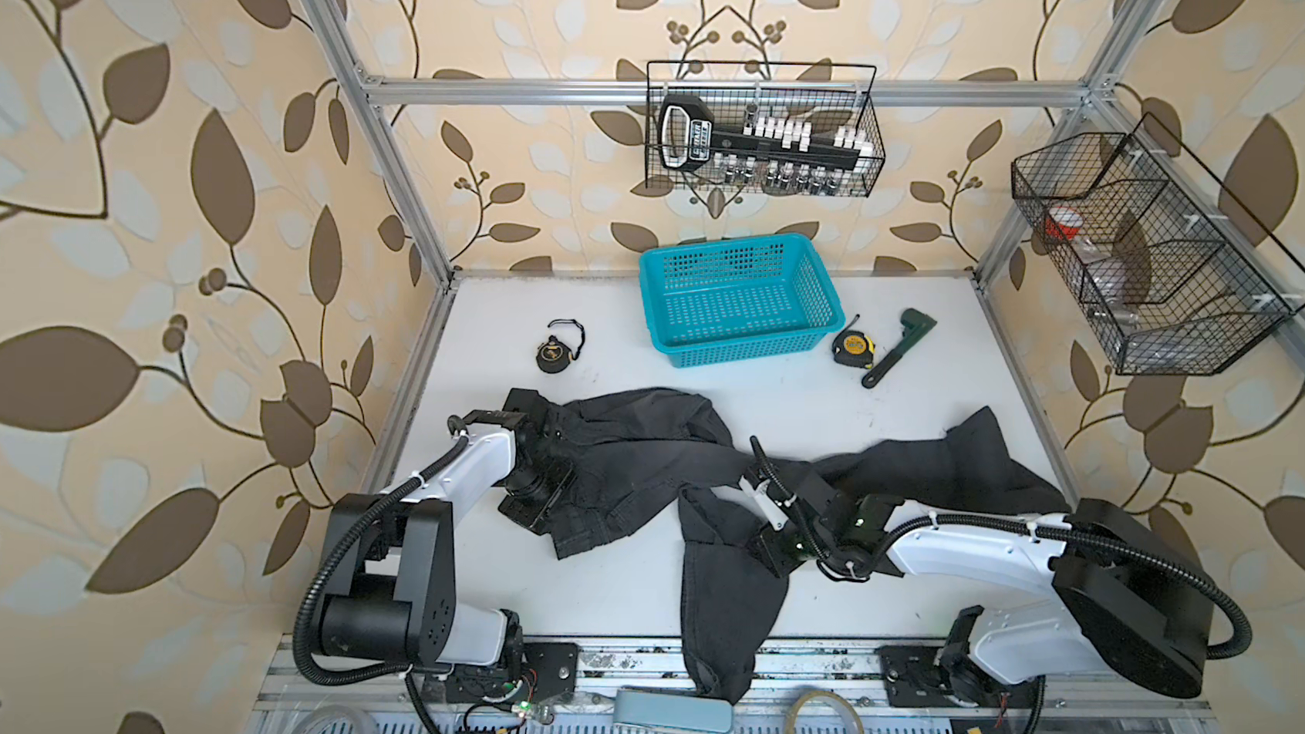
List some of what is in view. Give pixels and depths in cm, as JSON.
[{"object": "teal plastic basket", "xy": [740, 299], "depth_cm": 119.2}, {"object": "yellow black tape measure", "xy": [853, 348], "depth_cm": 107.5}, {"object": "dark green pipe wrench", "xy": [916, 324], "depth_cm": 112.5}]
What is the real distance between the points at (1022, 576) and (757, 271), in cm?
79.8
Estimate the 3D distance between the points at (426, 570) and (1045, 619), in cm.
56.4
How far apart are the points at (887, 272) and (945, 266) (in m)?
0.13
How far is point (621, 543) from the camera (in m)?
0.86
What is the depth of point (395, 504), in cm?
47.5
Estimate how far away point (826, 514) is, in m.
0.67
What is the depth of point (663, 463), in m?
0.86
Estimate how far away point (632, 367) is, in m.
1.07
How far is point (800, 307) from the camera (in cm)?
115.5
